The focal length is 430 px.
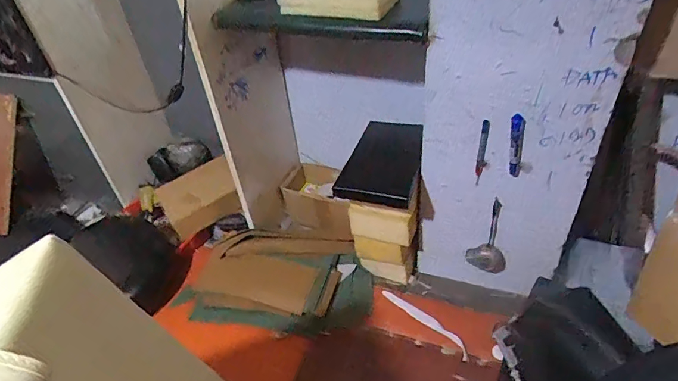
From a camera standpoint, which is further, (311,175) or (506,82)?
(311,175)

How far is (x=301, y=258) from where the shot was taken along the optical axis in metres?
1.160

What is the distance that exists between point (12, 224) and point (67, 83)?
48.6 cm

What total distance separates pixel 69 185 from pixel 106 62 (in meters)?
0.424

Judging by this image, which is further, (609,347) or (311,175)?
(311,175)

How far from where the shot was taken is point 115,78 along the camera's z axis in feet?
3.988

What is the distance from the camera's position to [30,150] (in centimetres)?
129.6

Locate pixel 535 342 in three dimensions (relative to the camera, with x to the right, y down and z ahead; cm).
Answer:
(41.7, 32.1, 91.5)

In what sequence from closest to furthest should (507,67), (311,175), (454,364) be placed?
(507,67) → (454,364) → (311,175)

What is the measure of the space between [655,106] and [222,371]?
103.7 centimetres

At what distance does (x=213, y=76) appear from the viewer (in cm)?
91.2

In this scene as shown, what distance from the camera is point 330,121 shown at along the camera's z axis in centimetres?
120.0

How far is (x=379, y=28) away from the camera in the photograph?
73.1cm

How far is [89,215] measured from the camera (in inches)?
54.29

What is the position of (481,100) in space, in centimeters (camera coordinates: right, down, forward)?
(25.6, -16.2, 77.6)

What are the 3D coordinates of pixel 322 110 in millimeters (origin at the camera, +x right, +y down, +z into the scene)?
(-45, -220, 1185)

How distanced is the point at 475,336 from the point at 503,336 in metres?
0.061

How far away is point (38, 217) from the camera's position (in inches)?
52.28

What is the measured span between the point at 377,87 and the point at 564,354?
2.315 feet

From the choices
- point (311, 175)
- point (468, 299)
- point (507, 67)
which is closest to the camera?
point (507, 67)

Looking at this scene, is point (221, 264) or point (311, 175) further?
point (311, 175)

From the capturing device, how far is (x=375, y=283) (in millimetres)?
1089

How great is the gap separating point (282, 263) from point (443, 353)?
1.535 feet
